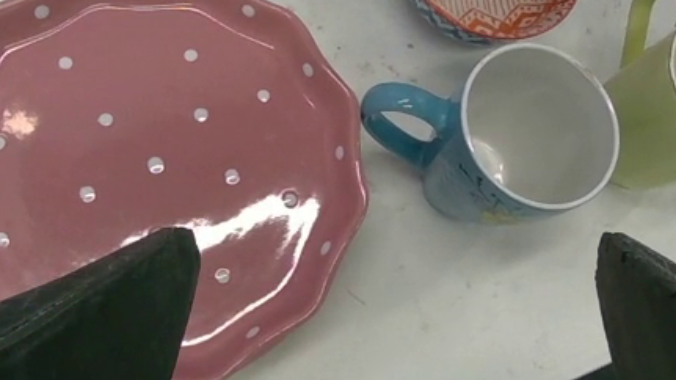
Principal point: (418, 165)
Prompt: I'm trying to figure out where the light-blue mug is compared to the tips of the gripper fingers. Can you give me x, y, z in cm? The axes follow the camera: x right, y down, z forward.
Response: 6.3, -2.0, 24.7

